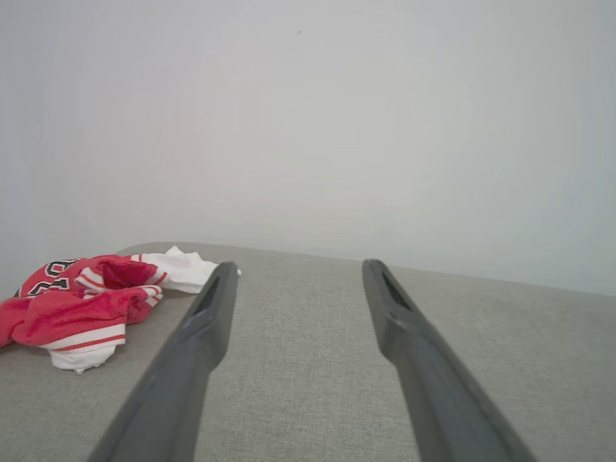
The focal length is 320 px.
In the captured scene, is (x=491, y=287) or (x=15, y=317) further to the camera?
(x=491, y=287)

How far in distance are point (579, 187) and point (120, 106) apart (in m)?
0.861

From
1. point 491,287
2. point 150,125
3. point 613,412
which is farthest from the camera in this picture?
point 150,125

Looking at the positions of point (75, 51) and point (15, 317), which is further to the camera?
point (75, 51)

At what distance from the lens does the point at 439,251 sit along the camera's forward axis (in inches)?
25.65

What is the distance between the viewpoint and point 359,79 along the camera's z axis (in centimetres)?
52.0

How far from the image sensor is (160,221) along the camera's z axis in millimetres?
618

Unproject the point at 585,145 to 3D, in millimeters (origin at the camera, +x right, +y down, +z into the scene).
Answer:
(510, -156, 567)

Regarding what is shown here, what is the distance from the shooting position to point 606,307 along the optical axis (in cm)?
38.3

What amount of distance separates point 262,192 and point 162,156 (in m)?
0.192

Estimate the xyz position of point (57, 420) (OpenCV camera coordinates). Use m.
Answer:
(-0.187, 0.142, 0.228)

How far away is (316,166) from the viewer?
1.895ft

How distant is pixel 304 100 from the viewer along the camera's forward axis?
53.2 centimetres

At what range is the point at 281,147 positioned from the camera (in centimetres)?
56.3

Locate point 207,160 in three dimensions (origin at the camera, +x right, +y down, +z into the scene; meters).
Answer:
(-0.183, -0.128, 0.571)

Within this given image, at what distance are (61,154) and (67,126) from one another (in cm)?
5.5

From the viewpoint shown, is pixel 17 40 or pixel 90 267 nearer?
pixel 90 267

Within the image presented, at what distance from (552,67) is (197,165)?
0.635 meters

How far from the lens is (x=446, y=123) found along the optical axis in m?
0.549

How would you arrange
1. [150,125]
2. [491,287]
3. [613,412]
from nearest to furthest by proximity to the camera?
[613,412]
[491,287]
[150,125]

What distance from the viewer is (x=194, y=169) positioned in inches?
22.71

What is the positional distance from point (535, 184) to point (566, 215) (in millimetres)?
103

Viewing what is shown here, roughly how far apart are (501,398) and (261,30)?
0.562m
